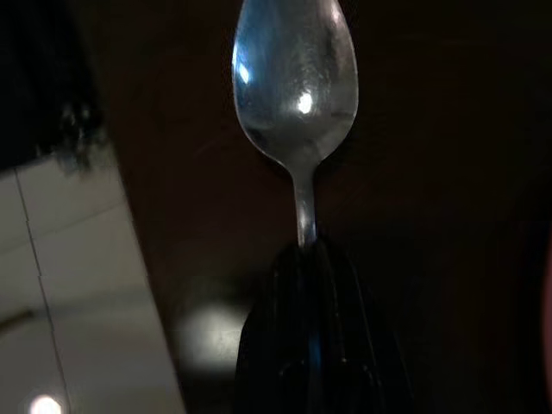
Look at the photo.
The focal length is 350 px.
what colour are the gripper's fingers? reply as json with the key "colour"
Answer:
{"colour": "black"}
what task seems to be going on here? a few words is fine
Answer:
picking up or holding a spoon
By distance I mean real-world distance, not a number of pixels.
Calculate the distance from the spot at pixel (197,336) to the spot at pixel (247,191). Answer in a sentence.
Answer:
The distance from the spot at pixel (197,336) to the spot at pixel (247,191) is 53 mm.
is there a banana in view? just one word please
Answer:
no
what depth is the spoon @ (295,78) at
Answer in a sentence.
Answer:
The spoon @ (295,78) has a depth from the camera of 110 mm.
Measure how far the spoon @ (295,78) and the spot at pixel (345,209) are from each other. Answer in a sentence.
Answer:
A straight line from the spoon @ (295,78) to the spot at pixel (345,209) would be 46 mm long.
